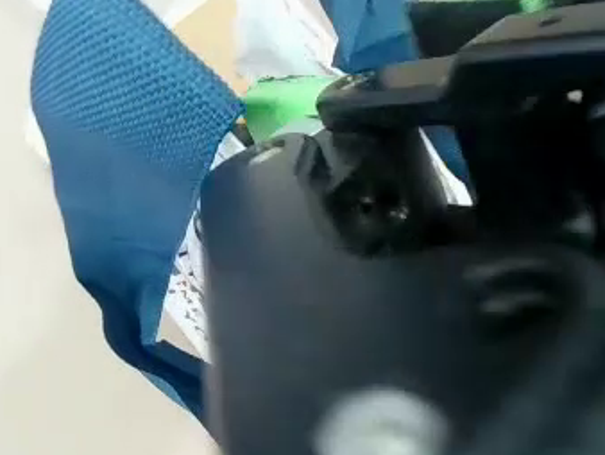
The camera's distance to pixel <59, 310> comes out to 37.9 cm.
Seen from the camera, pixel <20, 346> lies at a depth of 37.6 cm.
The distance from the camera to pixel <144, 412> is 38.4 cm.
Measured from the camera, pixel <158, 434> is 38.5 cm away.
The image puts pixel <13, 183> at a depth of 37.7 cm.
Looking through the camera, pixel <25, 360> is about 37.6 cm away.
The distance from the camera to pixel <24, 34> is 37.7 cm.
